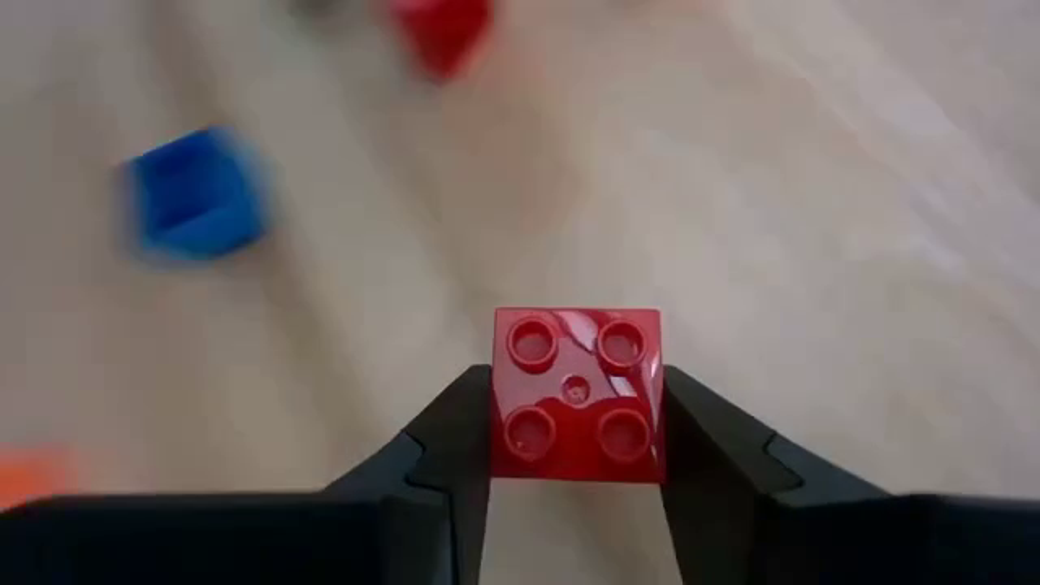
If the blue block located at (200, 218) is tapped gently on its left side as the camera sees it, so it shifts a bit, are the red block located at (576, 366) and the blue block located at (200, 218) closer together or further apart afterwards?
Closer together.

Going by the picture, should the blue block located at (200, 218) be shifted left or right to make it more off-centre?
Left.

If the items were listed from top to bottom as they appear in the image, would the blue block located at (200, 218) come after the red block located at (576, 366)?
No.

Measuring in pixels up from the bottom edge of the photo, is the blue block located at (200, 218) at a greater height than the red block located at (576, 366)?
Yes.

